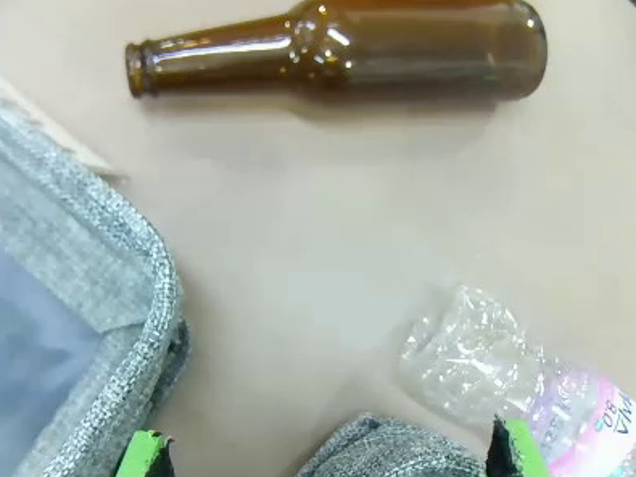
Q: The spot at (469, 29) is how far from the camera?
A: Around 9.9 inches.
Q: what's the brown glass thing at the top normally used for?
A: holding drinks like beer
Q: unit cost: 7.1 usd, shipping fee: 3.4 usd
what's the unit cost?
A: 7.1 usd
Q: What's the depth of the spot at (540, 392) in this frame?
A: Around 10.7 inches.
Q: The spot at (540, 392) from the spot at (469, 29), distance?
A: Around 7.0 inches.
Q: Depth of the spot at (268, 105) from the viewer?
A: Around 11.1 inches.
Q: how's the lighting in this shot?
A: bright, with some glare
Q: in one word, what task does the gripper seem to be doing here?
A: tidying
